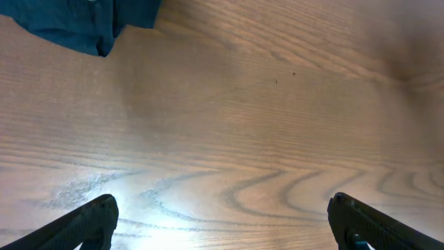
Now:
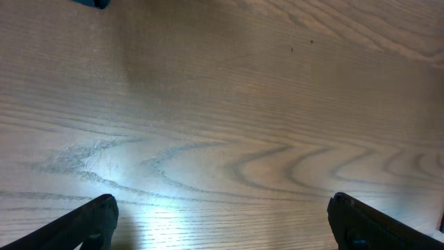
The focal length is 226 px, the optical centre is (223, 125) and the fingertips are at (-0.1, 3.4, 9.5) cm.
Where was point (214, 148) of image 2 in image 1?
[210, 177]
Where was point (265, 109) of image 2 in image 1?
[255, 137]
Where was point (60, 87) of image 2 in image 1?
[64, 127]
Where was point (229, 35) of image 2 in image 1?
[219, 72]
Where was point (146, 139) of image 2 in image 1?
[144, 171]
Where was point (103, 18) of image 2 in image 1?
[105, 64]
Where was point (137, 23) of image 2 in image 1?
[135, 66]
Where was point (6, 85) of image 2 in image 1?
[15, 127]
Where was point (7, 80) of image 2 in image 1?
[17, 123]
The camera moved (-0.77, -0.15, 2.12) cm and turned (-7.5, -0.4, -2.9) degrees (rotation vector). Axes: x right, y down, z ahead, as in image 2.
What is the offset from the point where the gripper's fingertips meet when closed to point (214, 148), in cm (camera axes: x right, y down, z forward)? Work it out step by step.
Same point in image 1: (210, 177)
Lens distortion: small
With the camera's turn undone = (210, 177) rotated by (7.5, 0.4, 2.9) degrees = (210, 146)
Parallax in x = 210 - 214 = -4 px, too small to triangulate
Depth by eye: about 31.3 cm
Right of the camera = (x - centre x) * depth / focal length = (214 - 223) * 31.3 / 226 = -1.2 cm
Down from the camera = (y - centre y) * depth / focal length = (148 - 125) * 31.3 / 226 = 3.2 cm
Offset = (right, down, depth) - fingertips = (-1.2, 3.2, 31.3) - (-0.1, 3.4, 9.5) = (-1.1, -0.2, 21.8) cm
Would the fingertips close on that exact spot? no
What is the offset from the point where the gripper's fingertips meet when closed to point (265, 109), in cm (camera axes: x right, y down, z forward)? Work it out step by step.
Same point in image 1: (255, 137)
Lens distortion: small
With the camera's turn undone = (255, 137) rotated by (7.5, 0.4, 2.9) degrees = (257, 109)
Parallax in x = 257 - 265 = -8 px, too small to triangulate
Depth by eye: about 33.1 cm
Right of the camera = (x - centre x) * depth / focal length = (265 - 223) * 33.1 / 226 = 6.2 cm
Down from the camera = (y - centre y) * depth / focal length = (109 - 125) * 33.1 / 226 = -2.3 cm
Offset = (right, down, depth) - fingertips = (6.2, -2.3, 33.1) - (-0.1, 3.4, 9.5) = (6.3, -5.7, 23.6) cm
Would the fingertips close on that exact spot? no
